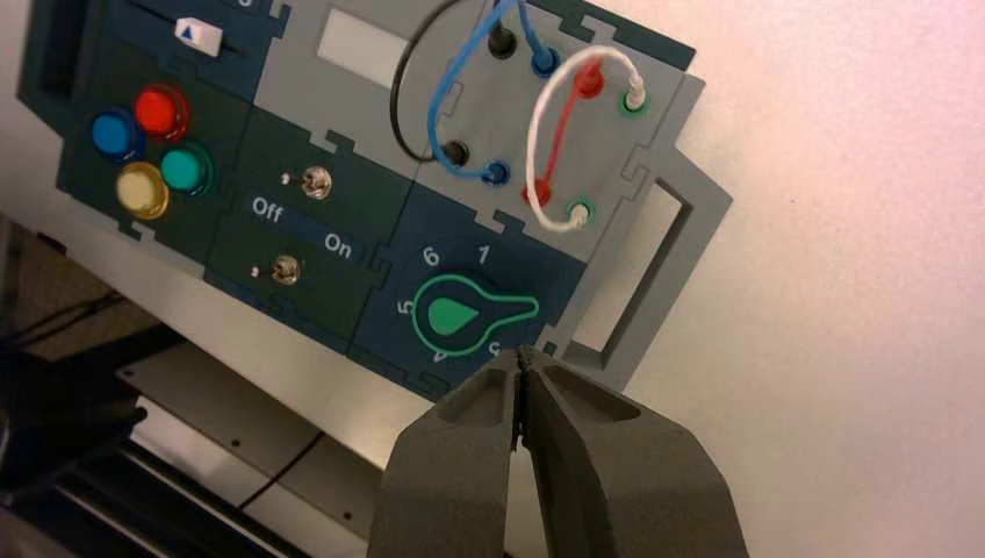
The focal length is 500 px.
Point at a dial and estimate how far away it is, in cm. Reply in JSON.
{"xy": [465, 314], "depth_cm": 24.9}
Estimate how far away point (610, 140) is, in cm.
24.0
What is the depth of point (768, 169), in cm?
30.2
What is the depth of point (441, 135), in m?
0.254
